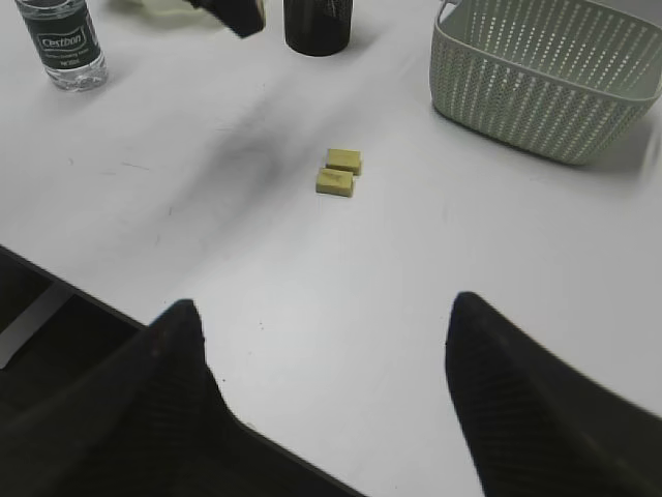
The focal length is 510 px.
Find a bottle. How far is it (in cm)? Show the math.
Location: (60, 28)
Edge pixels: (37, 49), (94, 30)
Apparent size = √((94 - 37)² + (49 - 30)²) = 60 px
Actual size ≈ 5.5 cm
Depth = focal length × actual size / apparent size = 510 × 5.5 / 60 = 46.8 cm
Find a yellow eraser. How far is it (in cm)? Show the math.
Location: (334, 181)
Edge pixels: (316, 180), (352, 184)
Apparent size = √((352 - 316)² + (184 - 180)²) = 36 px
Actual size ≈ 3.2 cm
Depth = focal length × actual size / apparent size = 510 × 3.2 / 36 = 45.3 cm
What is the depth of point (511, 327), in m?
0.101
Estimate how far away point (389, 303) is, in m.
0.383
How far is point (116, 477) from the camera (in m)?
0.073
